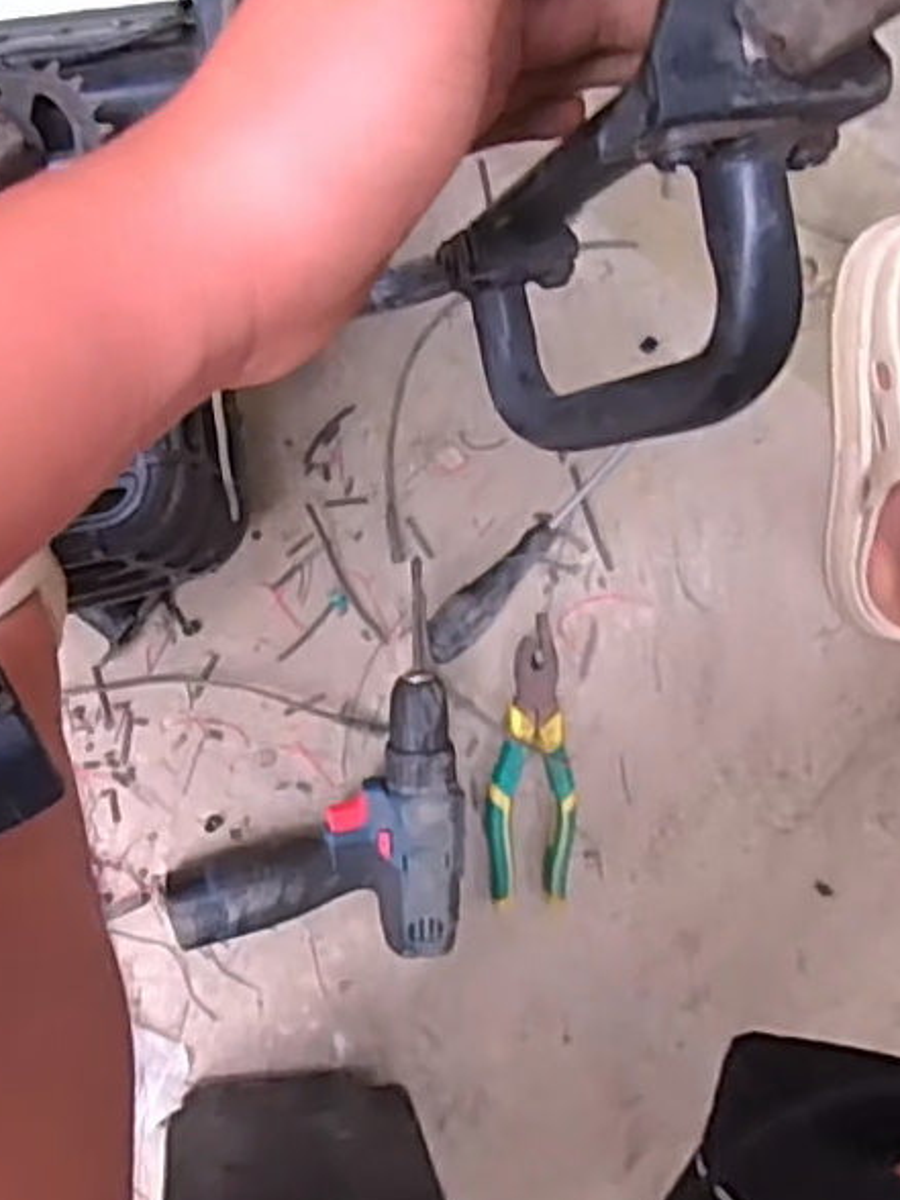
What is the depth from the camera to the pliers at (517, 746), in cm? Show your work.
Opposite edges: (545, 613), (545, 893)
Actual span across the view: about 18.7 cm
Span in the image = 893 - 613 = 280 px
Focal length: about 1140 px
Distance = focal length * actual span / span in the image = 1140 * 18.7 / 280 = 76.1 cm
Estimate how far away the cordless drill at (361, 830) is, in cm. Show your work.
Opposite edges: (416, 558), (416, 961)
Actual span across the view: about 26.0 cm
Span in the image = 961 - 558 = 403 px
Distance = focal length * actual span / span in the image = 1140 * 26.0 / 403 = 73.5 cm
